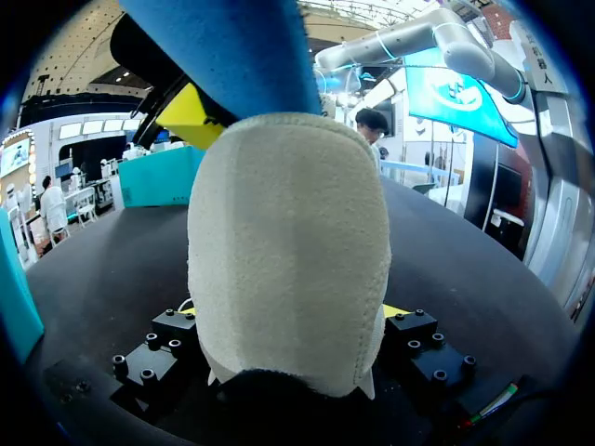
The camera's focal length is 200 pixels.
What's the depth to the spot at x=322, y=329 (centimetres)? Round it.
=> 4 centimetres.
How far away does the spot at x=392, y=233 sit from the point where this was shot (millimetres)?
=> 277 millimetres.
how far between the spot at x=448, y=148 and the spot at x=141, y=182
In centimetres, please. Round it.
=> 406 centimetres.
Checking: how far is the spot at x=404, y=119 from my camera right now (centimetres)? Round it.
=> 394 centimetres.
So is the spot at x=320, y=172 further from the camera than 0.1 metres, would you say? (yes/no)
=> No.
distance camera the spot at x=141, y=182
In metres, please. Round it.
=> 0.40 metres.
